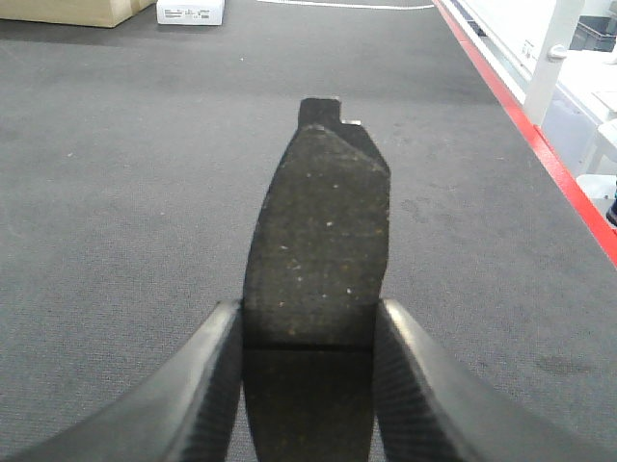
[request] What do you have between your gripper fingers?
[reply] A long, shiny black object is between my gripper fingers.
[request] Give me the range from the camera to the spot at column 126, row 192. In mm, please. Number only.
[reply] 546
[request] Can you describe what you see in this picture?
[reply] Two blurry gripper fingers are on either side of a glossy dark item above a wide dark grey surface, with a red strip along the right side and some pale objects in the background.
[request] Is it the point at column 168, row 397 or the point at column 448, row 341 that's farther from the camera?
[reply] point at column 448, row 341
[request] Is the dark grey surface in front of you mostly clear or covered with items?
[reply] The dark grey surface is mostly clear.
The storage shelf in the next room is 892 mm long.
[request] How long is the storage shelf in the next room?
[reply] The storage shelf in the next room is 892 mm long.
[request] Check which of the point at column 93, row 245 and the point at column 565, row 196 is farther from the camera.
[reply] point at column 565, row 196
